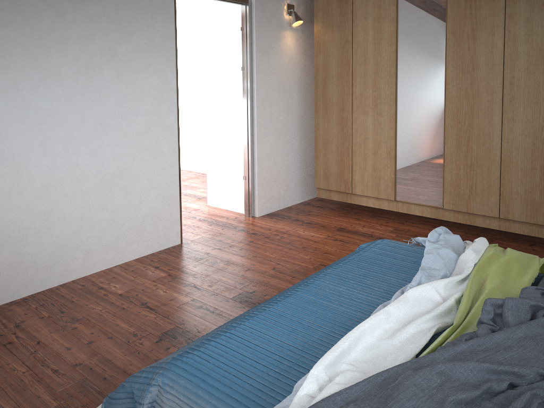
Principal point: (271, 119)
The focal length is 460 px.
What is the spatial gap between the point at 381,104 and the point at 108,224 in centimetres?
251

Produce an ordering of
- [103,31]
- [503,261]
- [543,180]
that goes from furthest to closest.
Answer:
[543,180] > [103,31] > [503,261]

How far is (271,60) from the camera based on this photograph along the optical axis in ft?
15.0

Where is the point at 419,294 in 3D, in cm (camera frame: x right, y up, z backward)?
(64, -76, -202)

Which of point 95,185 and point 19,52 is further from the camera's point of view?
point 95,185

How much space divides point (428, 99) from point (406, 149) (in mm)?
484

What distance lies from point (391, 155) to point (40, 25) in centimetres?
299

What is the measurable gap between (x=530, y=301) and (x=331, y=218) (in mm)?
2831

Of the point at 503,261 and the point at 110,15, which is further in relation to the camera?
the point at 110,15

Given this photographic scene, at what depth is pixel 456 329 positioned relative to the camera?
176cm

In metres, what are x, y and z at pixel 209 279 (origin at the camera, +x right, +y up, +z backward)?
(-0.42, -1.06, -3.09)

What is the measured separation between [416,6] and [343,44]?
29.9 inches

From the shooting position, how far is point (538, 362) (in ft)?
4.64

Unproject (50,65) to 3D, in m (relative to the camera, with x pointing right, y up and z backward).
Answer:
(-1.40, 0.35, -2.93)

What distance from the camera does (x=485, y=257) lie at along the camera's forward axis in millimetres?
2373

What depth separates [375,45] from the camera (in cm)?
422

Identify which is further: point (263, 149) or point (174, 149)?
point (263, 149)

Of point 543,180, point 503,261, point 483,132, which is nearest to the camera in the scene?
point 503,261

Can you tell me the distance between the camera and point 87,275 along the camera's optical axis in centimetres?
318

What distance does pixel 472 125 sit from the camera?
3727mm

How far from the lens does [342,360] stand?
1564 millimetres

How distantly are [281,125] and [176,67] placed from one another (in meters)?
1.41

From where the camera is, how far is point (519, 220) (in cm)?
355
